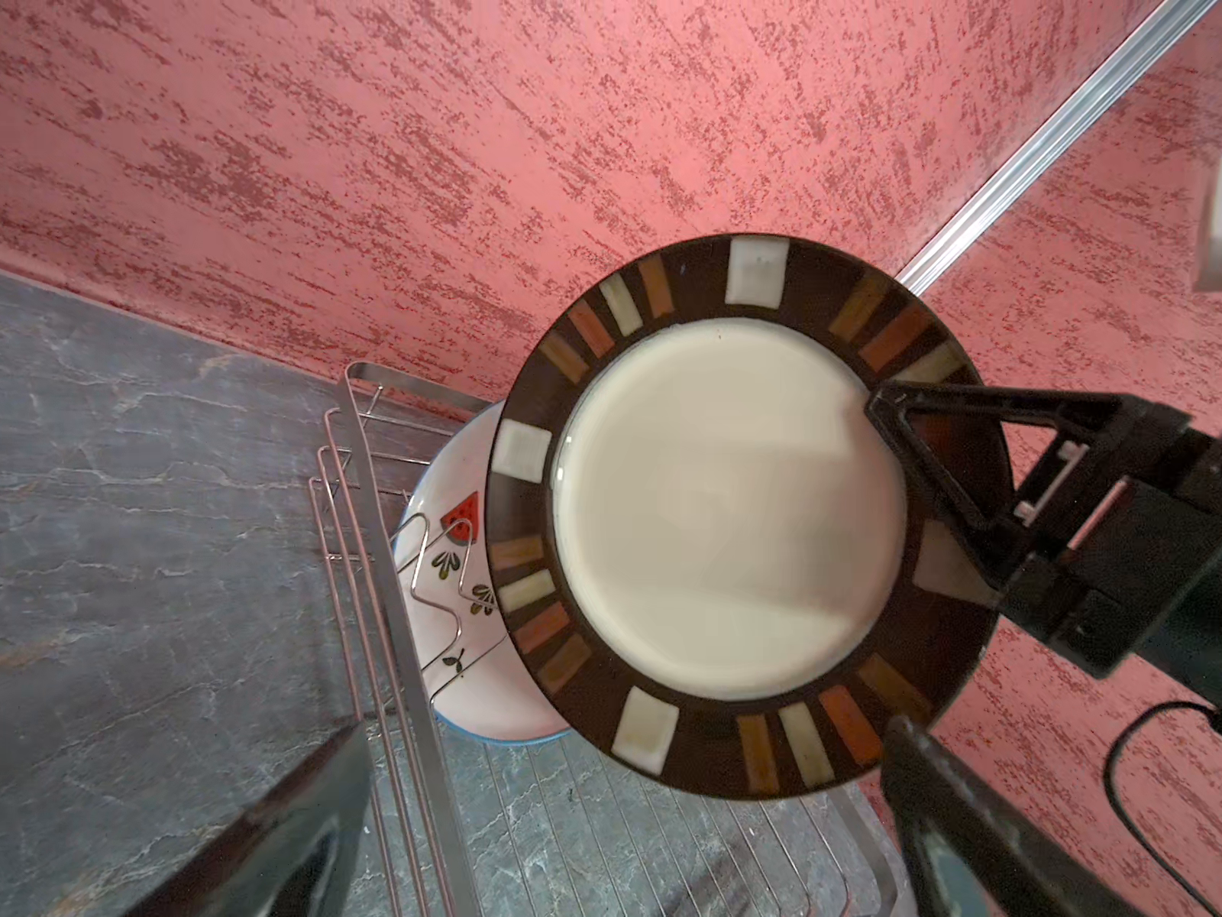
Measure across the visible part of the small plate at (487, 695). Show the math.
True size ≈ 17.9 cm
Edges: (442, 449), (501, 742)
Size in the image = √((501 - 442)² + (742 - 449)²) = 299 px
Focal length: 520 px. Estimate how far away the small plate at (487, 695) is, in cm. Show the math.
Distance from the camera = focal length · true size / size in the image = 520 · 17.9 / 299 = 31.1 cm
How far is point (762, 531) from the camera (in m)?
0.231
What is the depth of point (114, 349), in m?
0.347
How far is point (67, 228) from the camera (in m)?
0.350
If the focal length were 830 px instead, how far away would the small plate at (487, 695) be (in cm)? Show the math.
Distance from the camera = focal length · true size / size in the image = 830 · 17.9 / 299 = 49.7 cm
